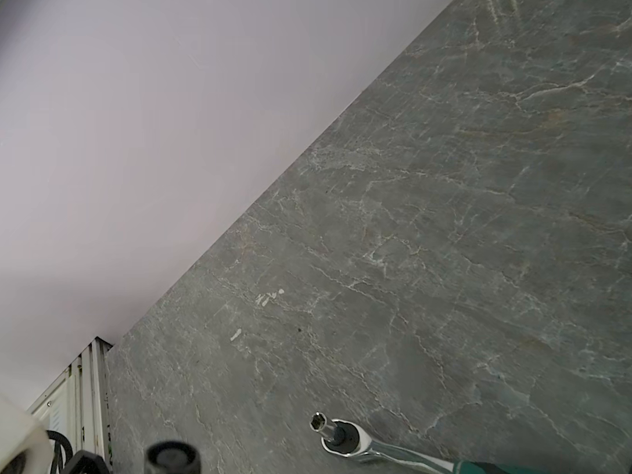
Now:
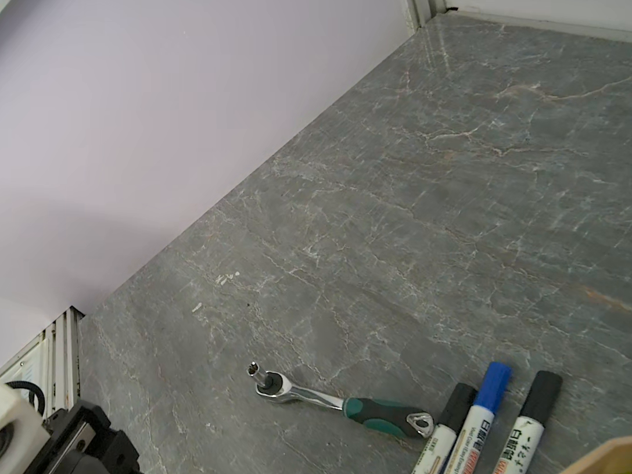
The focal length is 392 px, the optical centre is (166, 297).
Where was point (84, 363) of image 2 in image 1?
[113, 404]
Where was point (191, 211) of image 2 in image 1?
[219, 221]
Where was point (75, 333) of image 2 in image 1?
[102, 368]
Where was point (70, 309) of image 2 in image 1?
[96, 340]
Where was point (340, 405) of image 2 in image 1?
[449, 471]
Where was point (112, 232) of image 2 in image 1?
[133, 253]
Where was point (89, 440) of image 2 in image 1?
moved
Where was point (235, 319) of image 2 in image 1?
[285, 348]
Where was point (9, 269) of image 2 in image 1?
[26, 305]
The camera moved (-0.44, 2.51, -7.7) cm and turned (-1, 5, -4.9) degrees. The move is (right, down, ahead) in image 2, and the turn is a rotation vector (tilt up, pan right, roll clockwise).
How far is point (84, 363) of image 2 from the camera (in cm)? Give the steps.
In image 1: (113, 404)
Lens distortion: small, but non-square pixels can throw off triangulation
Depth ≈ 63.8 cm
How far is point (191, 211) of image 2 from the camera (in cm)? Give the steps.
In image 1: (219, 221)
Lens distortion: small
Without the rotation = (219, 221) rotated by (1, -5, 4.9) degrees = (191, 218)
Shift in y = 218 - 211 = 7 px, too small to triangulate
Depth ≈ 67.4 cm
